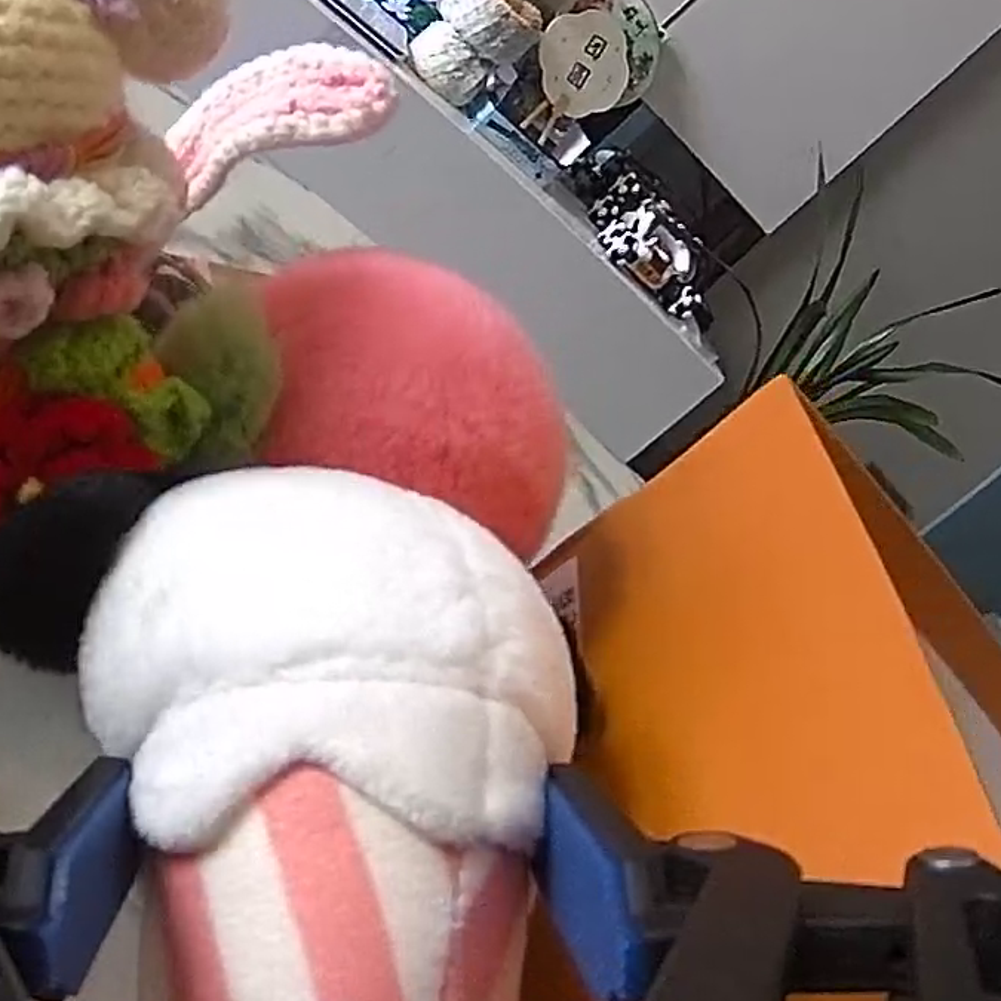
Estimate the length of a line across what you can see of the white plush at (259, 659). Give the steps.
Actual size ≈ 6.3 cm
Opposite edges: (80, 661), (568, 657)
Size in pixels = √((568 − 80)² + (661 − 657)²) = 488 px
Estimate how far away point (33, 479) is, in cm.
18.2
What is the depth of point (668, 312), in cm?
156.5
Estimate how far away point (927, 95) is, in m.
1.539
